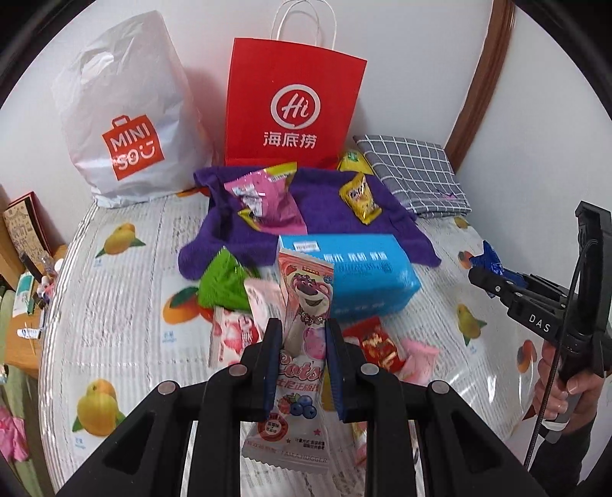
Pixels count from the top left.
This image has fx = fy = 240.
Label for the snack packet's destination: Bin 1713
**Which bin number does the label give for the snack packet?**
The label gives bin 1713 for the snack packet.

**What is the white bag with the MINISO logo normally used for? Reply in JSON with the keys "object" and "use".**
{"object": "white MINISO bag", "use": "carrying shopping"}

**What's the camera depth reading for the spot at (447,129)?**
21.7 inches

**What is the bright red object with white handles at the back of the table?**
It is a paper shopping bag.

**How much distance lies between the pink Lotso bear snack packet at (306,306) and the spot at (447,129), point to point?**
30.8 inches

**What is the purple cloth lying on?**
The purple cloth is lying on a table covered with a fruit-patterned tablecloth.

